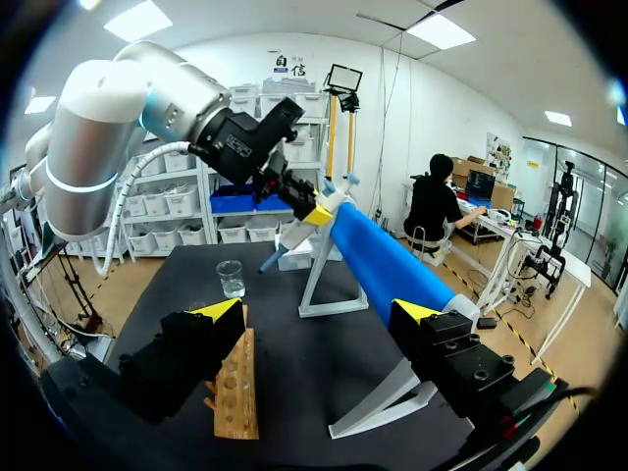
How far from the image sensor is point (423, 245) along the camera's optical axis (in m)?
1.615

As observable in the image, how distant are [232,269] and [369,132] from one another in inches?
93.44

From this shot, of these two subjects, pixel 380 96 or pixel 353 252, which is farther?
pixel 380 96

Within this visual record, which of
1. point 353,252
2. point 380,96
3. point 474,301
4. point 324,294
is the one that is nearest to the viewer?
point 353,252

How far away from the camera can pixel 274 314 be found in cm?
44.5

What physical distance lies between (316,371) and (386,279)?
24.8 cm

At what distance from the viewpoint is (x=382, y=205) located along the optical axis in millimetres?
2692

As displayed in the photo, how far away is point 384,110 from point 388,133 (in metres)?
0.317

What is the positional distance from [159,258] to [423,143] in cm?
374.2

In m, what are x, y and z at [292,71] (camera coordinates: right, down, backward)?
(-0.286, -1.798, -1.842)

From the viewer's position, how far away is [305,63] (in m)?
1.827

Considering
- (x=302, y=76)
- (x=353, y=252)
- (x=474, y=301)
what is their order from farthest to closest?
(x=302, y=76), (x=474, y=301), (x=353, y=252)

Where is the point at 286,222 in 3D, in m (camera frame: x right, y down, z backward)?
(-0.357, -0.078, -2.297)

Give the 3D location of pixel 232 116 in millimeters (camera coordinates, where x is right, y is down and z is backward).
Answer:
(-92, -121, -185)

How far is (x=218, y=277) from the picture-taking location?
55.9 cm

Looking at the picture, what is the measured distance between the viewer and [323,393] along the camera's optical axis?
266mm

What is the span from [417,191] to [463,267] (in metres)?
1.197

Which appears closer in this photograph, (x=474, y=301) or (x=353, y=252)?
(x=353, y=252)

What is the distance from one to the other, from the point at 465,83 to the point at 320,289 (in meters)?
3.934

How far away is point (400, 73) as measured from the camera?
2.037 m

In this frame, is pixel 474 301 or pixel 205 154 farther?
pixel 474 301

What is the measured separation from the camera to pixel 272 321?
0.424 m

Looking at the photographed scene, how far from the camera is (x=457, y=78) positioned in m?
2.092
